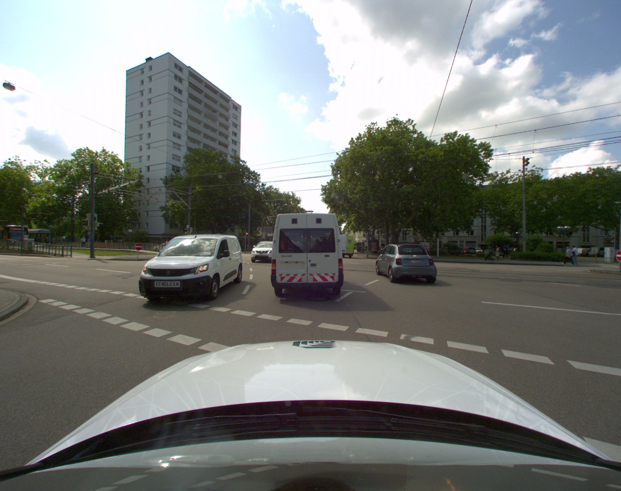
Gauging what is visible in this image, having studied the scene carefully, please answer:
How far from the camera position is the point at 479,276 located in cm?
1198

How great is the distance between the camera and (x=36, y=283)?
33.2 ft

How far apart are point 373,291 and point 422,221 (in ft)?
124

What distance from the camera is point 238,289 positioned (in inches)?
337

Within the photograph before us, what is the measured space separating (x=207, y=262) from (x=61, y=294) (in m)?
4.89

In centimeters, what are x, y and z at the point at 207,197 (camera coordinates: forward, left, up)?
(5025, 1992, 923)

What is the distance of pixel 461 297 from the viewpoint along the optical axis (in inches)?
290

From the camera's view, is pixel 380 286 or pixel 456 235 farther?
pixel 456 235

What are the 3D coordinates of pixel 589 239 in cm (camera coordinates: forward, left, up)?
(6756, -7226, 165)

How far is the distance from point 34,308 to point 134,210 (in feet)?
233

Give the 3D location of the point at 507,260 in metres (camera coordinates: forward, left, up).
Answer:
(27.61, -20.80, -1.59)

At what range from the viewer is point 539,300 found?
6.95m

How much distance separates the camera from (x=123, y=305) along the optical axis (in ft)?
20.9

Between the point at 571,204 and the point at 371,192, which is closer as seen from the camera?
the point at 371,192

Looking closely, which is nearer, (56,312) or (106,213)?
(56,312)

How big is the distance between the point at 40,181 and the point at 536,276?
3592 inches

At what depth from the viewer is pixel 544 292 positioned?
803 cm

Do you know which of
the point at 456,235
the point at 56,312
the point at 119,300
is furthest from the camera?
the point at 456,235

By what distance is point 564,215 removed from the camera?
167 feet

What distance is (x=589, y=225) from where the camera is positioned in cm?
6573

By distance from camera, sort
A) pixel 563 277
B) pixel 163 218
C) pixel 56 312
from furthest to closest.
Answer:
pixel 163 218
pixel 563 277
pixel 56 312

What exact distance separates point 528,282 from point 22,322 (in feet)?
48.5

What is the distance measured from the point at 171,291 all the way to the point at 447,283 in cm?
926
